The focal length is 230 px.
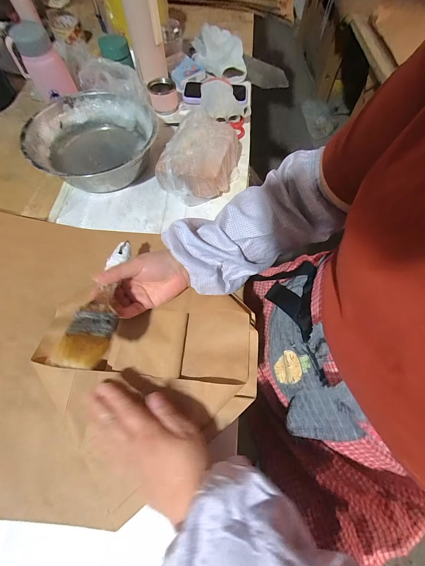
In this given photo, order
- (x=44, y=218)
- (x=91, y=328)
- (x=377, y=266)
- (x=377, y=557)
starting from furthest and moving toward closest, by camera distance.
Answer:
(x=44, y=218) > (x=377, y=557) > (x=91, y=328) > (x=377, y=266)

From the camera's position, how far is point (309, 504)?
301 mm

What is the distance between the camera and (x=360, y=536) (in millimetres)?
281

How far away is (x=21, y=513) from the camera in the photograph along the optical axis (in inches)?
9.44

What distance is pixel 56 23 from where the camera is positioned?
644 millimetres

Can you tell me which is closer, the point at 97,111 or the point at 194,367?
the point at 194,367

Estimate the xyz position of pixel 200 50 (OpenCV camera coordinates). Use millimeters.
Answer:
(-31, -628, 625)

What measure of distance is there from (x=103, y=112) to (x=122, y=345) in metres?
0.48

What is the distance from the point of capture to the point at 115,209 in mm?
434

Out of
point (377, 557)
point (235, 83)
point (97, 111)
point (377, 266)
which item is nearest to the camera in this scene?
point (377, 266)

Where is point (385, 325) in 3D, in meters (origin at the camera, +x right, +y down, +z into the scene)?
(0.129, 0.032, 0.173)

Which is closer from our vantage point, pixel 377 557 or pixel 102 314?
pixel 102 314

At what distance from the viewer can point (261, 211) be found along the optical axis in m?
0.30

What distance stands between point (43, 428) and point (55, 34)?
0.95 metres

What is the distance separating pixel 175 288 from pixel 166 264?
0.119 ft

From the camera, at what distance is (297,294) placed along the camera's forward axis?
1.153 ft

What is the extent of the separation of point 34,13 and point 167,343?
3.022ft

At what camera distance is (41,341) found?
1.004 feet

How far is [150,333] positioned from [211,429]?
14.0 cm

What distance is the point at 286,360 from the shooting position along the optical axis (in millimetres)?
307

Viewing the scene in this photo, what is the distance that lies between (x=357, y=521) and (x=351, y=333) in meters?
0.26

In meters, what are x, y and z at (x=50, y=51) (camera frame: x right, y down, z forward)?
(-0.311, -0.445, 0.444)

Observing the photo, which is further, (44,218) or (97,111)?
(97,111)
